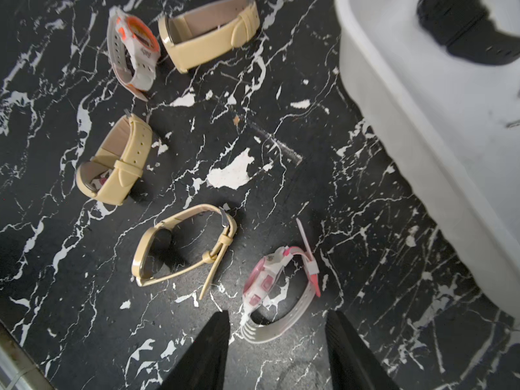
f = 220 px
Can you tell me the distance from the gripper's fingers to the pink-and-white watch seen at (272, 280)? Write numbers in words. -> Four centimetres
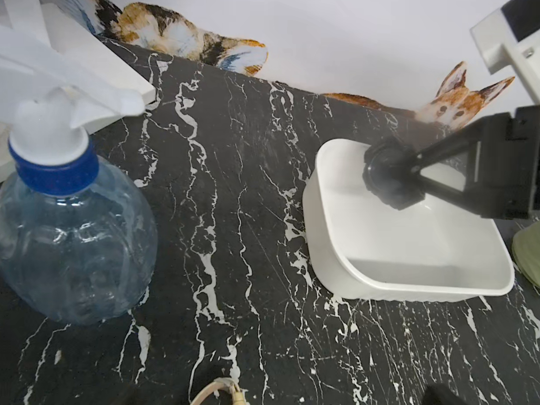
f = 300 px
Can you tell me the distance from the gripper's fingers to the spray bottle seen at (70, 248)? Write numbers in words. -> Twelve centimetres
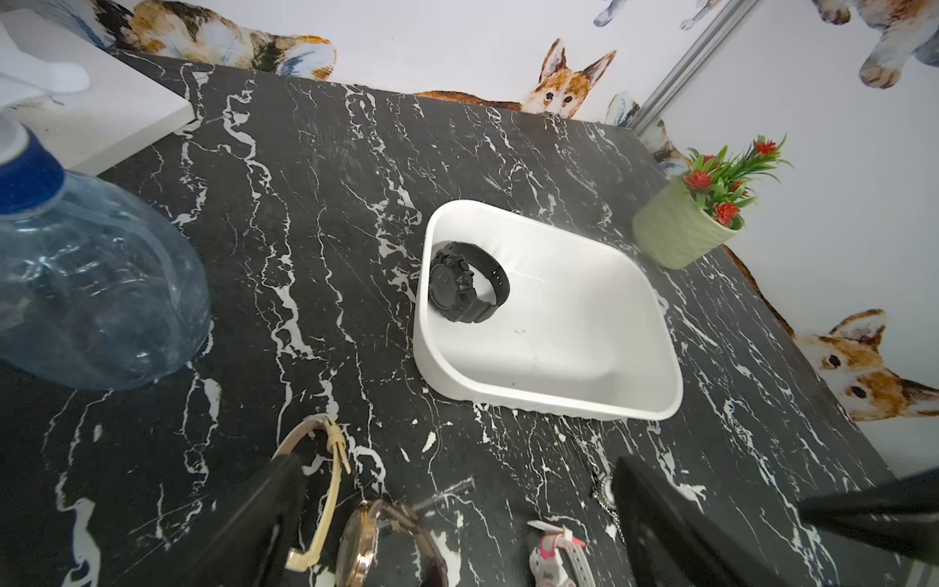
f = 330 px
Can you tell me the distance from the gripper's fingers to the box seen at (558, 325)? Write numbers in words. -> Twenty-seven centimetres
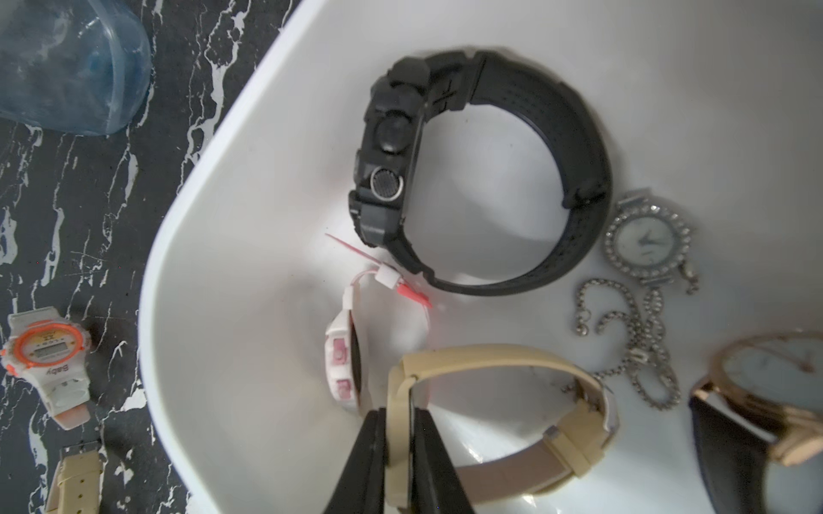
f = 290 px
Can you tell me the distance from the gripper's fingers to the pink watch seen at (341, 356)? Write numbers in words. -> Three centimetres
